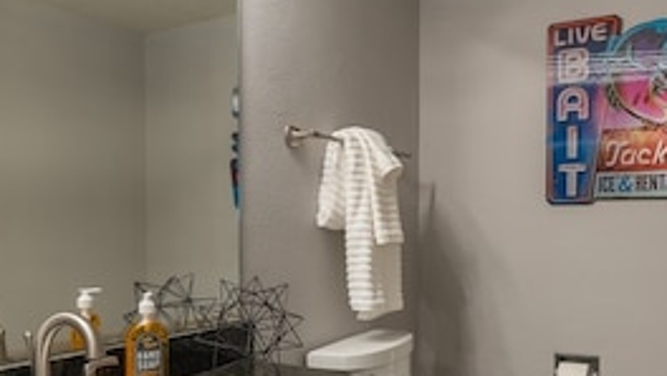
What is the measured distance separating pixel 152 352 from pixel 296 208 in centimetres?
77

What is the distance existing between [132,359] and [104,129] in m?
0.51

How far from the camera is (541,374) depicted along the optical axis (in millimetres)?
2479

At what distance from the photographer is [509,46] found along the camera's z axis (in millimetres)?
2613

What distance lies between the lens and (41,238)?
138cm

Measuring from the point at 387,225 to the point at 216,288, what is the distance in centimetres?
58

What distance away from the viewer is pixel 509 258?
2.58 metres

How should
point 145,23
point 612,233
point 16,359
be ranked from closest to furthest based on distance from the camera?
point 16,359, point 145,23, point 612,233

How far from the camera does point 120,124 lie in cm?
158

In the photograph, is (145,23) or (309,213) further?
(309,213)

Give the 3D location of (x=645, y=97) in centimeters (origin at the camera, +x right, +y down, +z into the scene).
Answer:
(107, -30, 233)

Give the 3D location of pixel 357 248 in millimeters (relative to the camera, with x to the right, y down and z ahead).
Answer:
(75, 189, 2051)

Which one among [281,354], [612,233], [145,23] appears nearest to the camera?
[145,23]

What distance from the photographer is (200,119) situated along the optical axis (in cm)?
176

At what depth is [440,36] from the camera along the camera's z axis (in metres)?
2.78

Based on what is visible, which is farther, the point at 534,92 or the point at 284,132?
the point at 534,92

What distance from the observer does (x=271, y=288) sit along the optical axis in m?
1.94

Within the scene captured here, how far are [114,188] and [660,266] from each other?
5.89 ft

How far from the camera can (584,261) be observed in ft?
7.96

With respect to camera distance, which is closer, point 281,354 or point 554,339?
point 281,354

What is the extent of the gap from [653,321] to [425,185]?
0.99 metres

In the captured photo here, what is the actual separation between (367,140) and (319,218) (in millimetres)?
282

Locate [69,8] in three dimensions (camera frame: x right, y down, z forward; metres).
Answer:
(-0.55, -0.37, 1.47)
